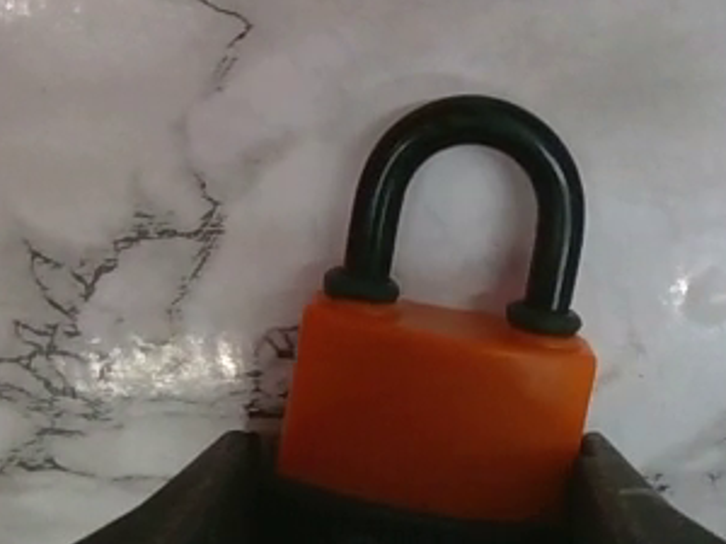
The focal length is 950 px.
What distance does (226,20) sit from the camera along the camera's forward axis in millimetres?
137

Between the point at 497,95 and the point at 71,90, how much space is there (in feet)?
0.20

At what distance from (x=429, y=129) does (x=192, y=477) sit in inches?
2.24

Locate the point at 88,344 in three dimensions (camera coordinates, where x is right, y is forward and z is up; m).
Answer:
(-0.042, 0.152, -0.012)

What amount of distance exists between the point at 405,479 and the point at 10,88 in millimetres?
79

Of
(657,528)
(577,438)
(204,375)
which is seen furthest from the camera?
(204,375)

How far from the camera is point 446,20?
0.13 m

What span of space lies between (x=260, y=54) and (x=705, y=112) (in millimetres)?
64

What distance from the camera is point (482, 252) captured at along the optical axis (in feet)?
0.47

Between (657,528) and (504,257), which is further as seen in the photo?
(504,257)

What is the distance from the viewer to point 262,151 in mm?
141

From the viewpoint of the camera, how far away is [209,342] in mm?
150

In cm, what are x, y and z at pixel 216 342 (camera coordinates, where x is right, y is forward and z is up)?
(-2.2, 15.0, -1.1)

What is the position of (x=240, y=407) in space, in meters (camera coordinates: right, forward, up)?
(-0.019, 0.152, -0.022)

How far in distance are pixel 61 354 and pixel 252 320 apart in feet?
0.10

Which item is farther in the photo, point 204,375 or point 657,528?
point 204,375

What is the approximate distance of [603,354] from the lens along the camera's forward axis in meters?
0.14

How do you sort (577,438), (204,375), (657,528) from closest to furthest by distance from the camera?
1. (657,528)
2. (577,438)
3. (204,375)

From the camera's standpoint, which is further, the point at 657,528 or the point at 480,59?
the point at 480,59

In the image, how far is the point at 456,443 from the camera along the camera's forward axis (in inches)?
5.15

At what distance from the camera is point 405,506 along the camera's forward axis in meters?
0.13

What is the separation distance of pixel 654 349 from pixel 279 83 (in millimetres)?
69

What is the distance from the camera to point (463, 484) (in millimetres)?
131
